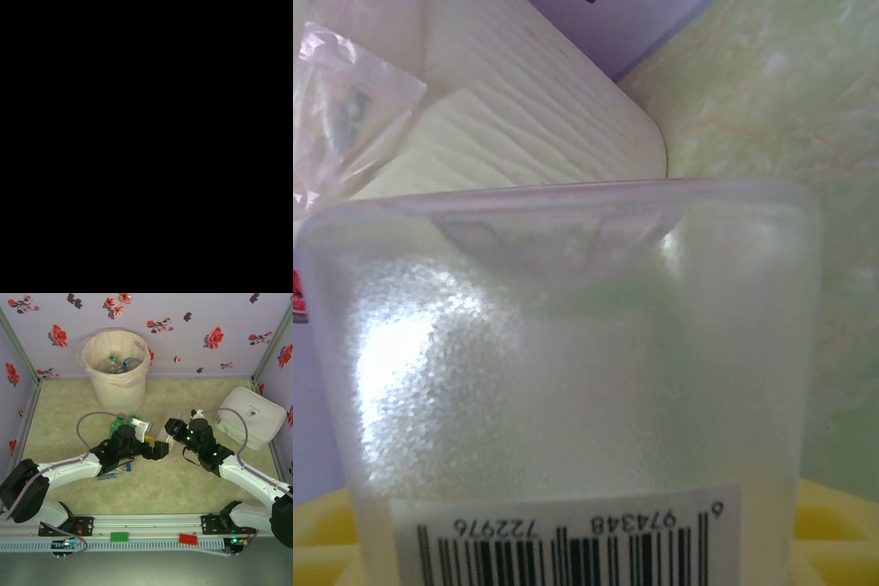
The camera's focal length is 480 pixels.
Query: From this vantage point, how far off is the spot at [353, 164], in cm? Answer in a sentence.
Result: It's about 24.8 cm away.
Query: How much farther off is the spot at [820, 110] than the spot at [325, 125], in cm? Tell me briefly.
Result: Roughly 7.6 cm.
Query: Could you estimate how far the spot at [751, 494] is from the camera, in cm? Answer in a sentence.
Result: That's 6.1 cm.
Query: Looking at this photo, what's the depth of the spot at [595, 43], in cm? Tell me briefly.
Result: Close to 49.6 cm.
